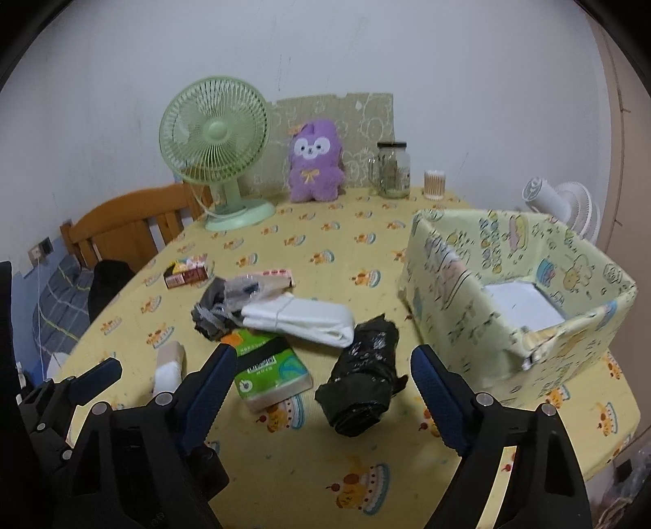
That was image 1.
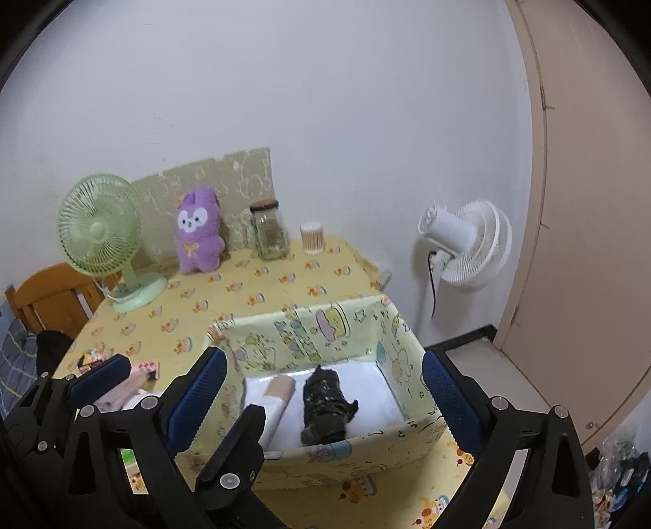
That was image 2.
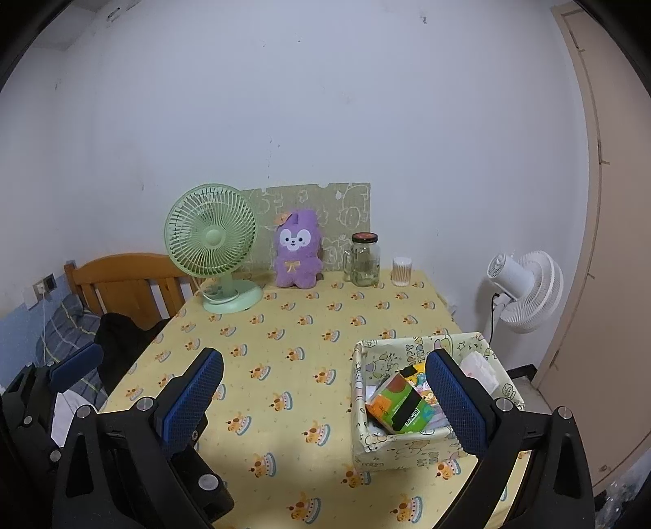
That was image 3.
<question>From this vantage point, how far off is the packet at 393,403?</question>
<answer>Looks like 246 millimeters.</answer>
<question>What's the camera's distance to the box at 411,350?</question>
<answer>334 millimeters.</answer>
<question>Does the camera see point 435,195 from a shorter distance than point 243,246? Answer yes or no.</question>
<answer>no</answer>
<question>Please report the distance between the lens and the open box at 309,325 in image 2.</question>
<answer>That's 267 millimeters.</answer>
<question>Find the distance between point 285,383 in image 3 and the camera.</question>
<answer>Somewhere near 400 millimeters.</answer>
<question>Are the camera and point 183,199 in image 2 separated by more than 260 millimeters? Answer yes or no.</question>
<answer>yes</answer>
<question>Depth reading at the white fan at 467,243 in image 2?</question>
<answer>I'd say 628 millimeters.</answer>
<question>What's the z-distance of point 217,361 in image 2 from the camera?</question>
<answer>Close to 101 millimeters.</answer>
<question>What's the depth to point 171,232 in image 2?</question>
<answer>The camera is 649 millimeters from point 171,232 in image 2.</answer>
